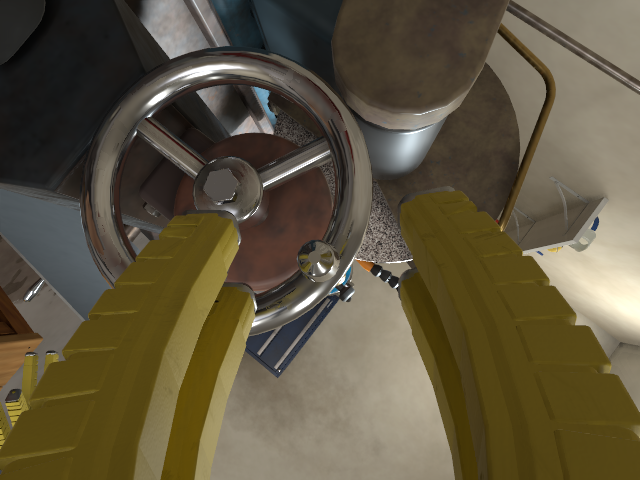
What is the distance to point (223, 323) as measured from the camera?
138mm

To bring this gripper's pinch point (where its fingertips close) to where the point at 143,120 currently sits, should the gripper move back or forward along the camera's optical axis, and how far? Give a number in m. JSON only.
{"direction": "forward", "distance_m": 0.065}

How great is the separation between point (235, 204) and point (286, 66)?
70mm

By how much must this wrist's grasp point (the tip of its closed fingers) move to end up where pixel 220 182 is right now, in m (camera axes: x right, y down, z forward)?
(-0.048, -0.035, 0.055)

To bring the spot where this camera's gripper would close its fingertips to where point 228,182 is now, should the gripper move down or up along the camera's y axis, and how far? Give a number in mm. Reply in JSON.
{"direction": "up", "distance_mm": 35}

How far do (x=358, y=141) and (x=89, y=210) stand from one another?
0.131 m

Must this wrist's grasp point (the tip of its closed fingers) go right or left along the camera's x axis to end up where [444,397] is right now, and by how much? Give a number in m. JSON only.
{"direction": "right", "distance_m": 0.031}

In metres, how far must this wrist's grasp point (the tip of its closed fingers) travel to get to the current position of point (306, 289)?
0.046

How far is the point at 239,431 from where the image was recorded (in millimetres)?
3285

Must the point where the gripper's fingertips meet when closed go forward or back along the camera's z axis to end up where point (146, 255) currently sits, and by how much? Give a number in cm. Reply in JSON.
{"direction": "back", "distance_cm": 2.9}

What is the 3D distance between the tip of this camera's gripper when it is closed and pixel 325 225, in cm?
11.1

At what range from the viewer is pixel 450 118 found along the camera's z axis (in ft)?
1.762

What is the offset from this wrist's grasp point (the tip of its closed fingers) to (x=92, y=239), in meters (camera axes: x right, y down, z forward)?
(-0.108, -0.008, 0.053)

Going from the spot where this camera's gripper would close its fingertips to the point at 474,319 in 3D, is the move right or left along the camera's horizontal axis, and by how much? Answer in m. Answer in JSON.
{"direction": "right", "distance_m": 0.030}

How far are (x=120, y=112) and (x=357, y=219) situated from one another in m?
0.126

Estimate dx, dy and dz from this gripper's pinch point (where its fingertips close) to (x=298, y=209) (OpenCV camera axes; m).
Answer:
(-0.014, -0.027, 0.111)

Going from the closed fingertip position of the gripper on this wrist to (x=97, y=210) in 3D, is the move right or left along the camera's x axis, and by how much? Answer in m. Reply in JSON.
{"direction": "left", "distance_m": 0.106}

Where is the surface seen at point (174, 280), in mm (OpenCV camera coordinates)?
(-37, 10, 108)

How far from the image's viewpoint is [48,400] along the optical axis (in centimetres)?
7.8

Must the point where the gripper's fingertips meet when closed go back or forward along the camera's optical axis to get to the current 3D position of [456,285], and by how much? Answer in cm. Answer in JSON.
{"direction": "back", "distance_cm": 5.1}
